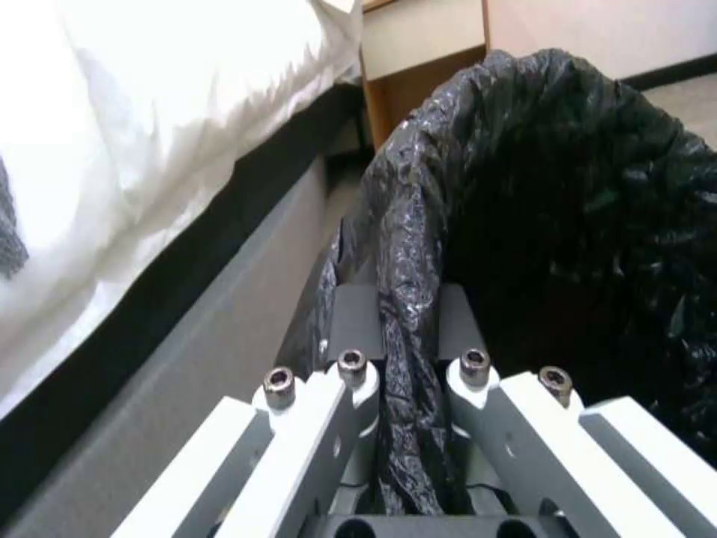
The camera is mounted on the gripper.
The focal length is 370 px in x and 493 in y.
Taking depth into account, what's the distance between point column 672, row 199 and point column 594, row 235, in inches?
1.4 inches
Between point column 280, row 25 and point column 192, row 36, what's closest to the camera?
Point column 192, row 36
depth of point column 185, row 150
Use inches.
18.1 inches
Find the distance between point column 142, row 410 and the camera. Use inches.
16.8 inches
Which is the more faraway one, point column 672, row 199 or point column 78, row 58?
Point column 78, row 58
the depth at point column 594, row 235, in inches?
7.7 inches
